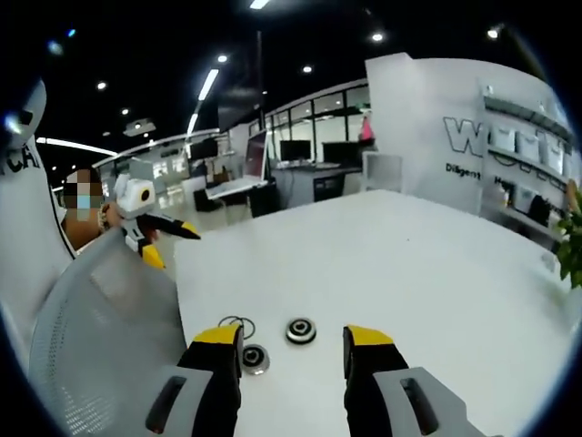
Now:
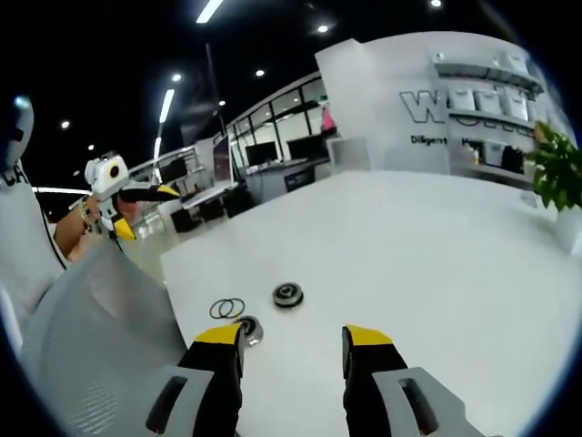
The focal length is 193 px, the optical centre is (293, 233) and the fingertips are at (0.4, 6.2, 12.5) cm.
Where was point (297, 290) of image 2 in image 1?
[311, 328]
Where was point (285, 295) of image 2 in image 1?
[299, 331]
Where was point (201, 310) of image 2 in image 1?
[208, 318]
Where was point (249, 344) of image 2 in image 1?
[254, 373]
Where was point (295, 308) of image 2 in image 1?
[306, 345]
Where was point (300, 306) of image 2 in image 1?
[312, 343]
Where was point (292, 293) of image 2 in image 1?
[305, 331]
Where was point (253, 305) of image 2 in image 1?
[263, 332]
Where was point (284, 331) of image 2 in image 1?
[292, 365]
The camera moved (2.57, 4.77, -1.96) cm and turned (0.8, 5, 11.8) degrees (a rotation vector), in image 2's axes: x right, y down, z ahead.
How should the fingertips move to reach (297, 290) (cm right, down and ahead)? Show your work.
Same point in image 1: (311, 328)
Lens distortion: too large to triangulate
Depth by eye ~ 25.9 cm
Right of the camera ~ 0.6 cm
Down from the camera ~ 8.0 cm
Offset = (right, down, depth) - fingertips = (0.6, 8.0, 25.9) - (0.4, 6.2, 12.5) = (0.2, 1.8, 13.4) cm
Between the fingers? no
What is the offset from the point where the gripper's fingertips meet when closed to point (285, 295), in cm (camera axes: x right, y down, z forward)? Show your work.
Same point in image 1: (299, 331)
Lens distortion: too large to triangulate
Depth by eye ~ 25.4 cm
Right of the camera ~ -1.0 cm
Down from the camera ~ 8.5 cm
Offset = (right, down, depth) - fingertips = (-1.0, 8.5, 25.4) - (0.4, 6.2, 12.5) = (-1.4, 2.3, 12.9) cm
Between the fingers? no
